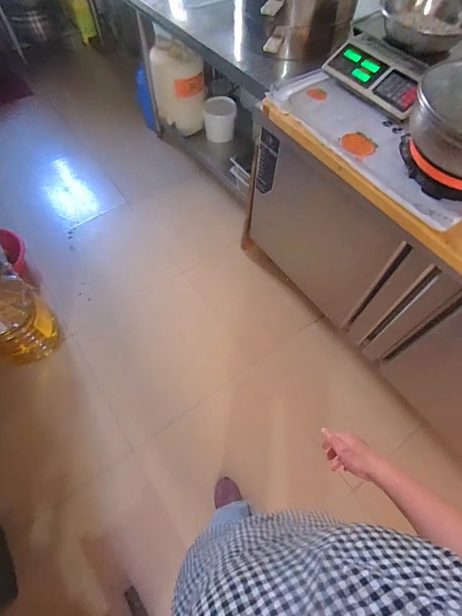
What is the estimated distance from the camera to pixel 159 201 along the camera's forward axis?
69.31 inches

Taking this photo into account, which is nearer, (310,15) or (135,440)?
(310,15)

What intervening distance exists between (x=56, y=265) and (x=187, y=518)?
1.224 metres

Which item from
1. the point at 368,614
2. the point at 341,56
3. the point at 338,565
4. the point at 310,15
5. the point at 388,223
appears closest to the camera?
the point at 368,614

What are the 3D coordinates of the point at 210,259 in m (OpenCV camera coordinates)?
(-0.100, -0.237, 1.598)

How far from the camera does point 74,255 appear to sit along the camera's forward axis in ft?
5.156

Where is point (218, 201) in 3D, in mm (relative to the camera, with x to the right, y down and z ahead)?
(-69, -595, 1809)

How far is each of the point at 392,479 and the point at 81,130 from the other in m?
2.465

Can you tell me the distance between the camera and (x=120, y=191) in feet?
5.793

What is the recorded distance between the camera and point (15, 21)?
1.955 metres

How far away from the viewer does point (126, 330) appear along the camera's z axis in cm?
140.3

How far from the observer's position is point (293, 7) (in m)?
1.020

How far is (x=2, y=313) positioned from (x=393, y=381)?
143.2cm

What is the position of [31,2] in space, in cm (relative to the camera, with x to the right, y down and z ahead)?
(-121.0, -185.1, 197.3)

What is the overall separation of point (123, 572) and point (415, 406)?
3.628ft

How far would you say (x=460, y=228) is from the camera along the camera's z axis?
70.0 cm

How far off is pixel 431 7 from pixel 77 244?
155.5 cm

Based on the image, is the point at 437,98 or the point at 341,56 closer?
the point at 437,98

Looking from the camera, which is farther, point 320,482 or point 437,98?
point 320,482

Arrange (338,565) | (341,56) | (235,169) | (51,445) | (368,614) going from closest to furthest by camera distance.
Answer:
(368,614) < (338,565) < (341,56) < (51,445) < (235,169)

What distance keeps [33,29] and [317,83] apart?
2.163 m

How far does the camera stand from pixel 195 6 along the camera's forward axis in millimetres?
1268

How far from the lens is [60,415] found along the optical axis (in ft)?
4.244
